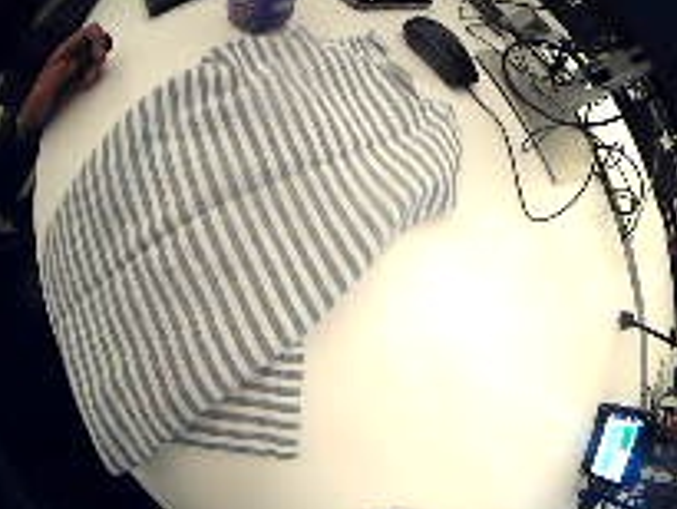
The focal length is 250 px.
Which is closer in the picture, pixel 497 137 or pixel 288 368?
pixel 288 368

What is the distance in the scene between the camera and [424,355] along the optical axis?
6.88 inches

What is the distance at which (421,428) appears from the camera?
16.0 cm

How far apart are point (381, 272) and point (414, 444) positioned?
0.142m

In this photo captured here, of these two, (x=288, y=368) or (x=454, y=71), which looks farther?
(x=454, y=71)

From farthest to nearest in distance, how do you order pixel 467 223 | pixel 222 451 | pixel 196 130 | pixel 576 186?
pixel 576 186
pixel 467 223
pixel 196 130
pixel 222 451

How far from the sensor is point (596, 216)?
0.916 ft

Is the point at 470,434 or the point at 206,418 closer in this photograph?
the point at 206,418

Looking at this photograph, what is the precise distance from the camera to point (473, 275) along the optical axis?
19.9 centimetres

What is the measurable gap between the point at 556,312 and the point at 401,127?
0.885 feet

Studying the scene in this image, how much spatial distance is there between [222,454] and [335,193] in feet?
0.654

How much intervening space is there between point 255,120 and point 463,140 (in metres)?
0.197

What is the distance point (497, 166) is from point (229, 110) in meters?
0.260

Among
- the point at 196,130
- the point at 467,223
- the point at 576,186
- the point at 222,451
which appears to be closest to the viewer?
the point at 222,451

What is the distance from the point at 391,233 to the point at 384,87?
0.464ft

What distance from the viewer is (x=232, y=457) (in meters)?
0.134

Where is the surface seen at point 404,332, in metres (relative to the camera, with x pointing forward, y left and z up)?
(0.176, -0.048, -0.058)

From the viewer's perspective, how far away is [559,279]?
0.749ft

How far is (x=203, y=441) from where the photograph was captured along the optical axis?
130 millimetres

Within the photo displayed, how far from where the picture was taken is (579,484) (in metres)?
0.170

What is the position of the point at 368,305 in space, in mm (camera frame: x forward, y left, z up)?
(176, -21, -37)

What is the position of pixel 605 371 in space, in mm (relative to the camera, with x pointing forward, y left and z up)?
(226, -437, -183)

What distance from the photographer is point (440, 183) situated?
0.637ft
